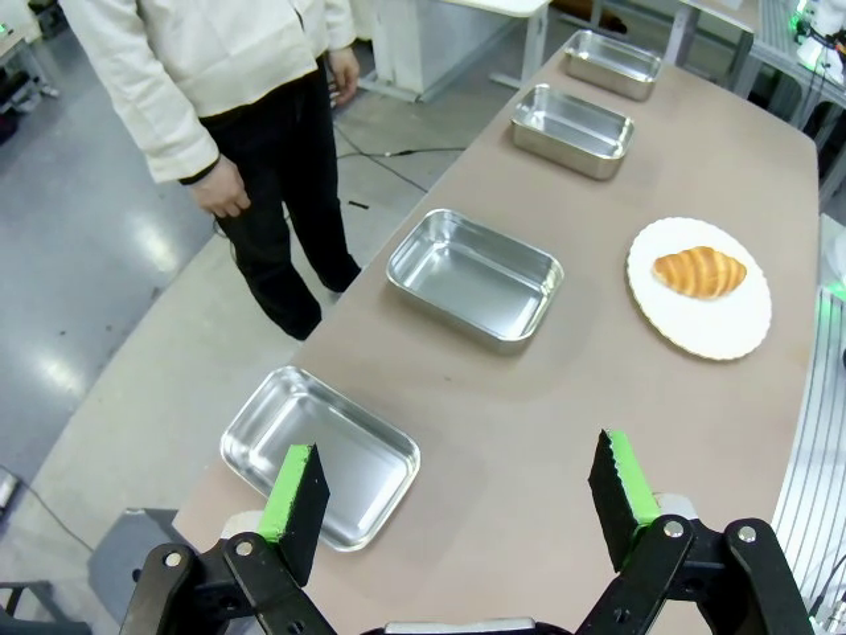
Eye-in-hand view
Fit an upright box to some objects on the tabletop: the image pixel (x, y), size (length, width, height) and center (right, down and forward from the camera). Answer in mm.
silver metal tray: [369, 465], [181, 134, 49], [-106, 144, 470] mm
silver metal tray: [492, 286], [182, 138, 50], [58, -42, 566] mm

